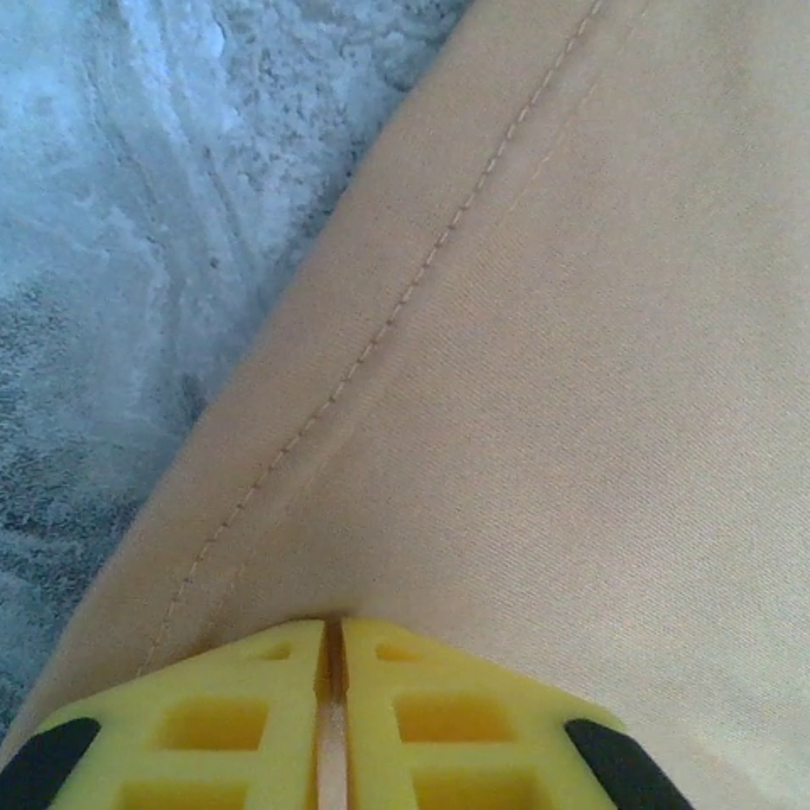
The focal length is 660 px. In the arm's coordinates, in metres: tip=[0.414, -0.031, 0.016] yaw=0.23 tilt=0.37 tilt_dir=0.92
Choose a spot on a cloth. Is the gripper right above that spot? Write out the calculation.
Cloth: pixel (532, 426)
Where the gripper would land: (329, 655)
Error right in the image: about 0.029 m
Error up in the image: about 0.031 m
Image right, in the arm's axes = (cos(yaw), sin(yaw)) = (cos(0.23), sin(0.23)) = (0.974, 0.228)
Image up, in the arm's axes = (-sin(yaw), cos(yaw)) = (-0.228, 0.974)
Move = error right * image right + error up * image up = 0.029 * (0.974, 0.228) + 0.031 * (-0.228, 0.974) = (0.021, 0.037) m
Target = tip + move = (0.414, -0.031) + (0.021, 0.037) = (0.435, 0.006) m
Distance to move = sqrt(0.021^2 + 0.037^2) = 0.043 m
Lined up (within 0.02 m)? 0.043 >= 0.02, so no
